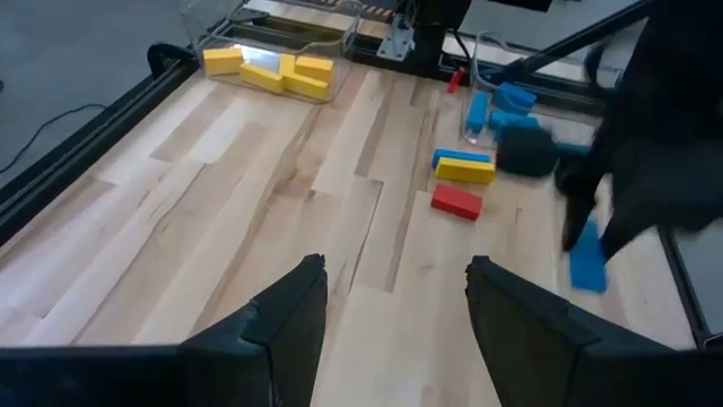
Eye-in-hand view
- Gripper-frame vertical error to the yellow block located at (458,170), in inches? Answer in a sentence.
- For the arm to point straight at the yellow block located at (458,170), its up/down shift in the gripper's own frame is 2.6 in down.
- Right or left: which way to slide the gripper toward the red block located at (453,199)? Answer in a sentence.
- The red block located at (453,199) is positioned to the gripper's right.
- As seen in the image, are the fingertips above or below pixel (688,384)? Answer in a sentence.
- The fingertips appear above pixel (688,384) in the image.
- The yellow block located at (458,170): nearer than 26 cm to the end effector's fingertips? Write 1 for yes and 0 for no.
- 0
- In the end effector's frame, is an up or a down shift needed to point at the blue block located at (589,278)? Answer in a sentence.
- To aim directly at the blue block located at (589,278), the end effector must shift, in its own frame, down.
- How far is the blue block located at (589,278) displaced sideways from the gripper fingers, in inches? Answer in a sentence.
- The arm's lateral step to align the jaws with the blue block located at (589,278) is 6.7 in right.
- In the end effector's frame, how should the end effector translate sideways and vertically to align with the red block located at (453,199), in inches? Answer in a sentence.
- To center the red block located at (453,199) on the tool axis, the gripper moves 3.9 in right and 3.7 in down.
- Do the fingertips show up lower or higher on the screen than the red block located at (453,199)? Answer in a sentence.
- In the photo, the fingertips appear lower than the red block located at (453,199).
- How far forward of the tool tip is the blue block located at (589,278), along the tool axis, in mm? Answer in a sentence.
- The blue block located at (589,278) lies ahead of the gripper tips, along the gripper axis, by 160 mm.
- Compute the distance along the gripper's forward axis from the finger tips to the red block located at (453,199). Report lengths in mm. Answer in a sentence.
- Counting only the direction the gripper points, the red block located at (453,199) is ahead of the jaw tips by 340 mm.
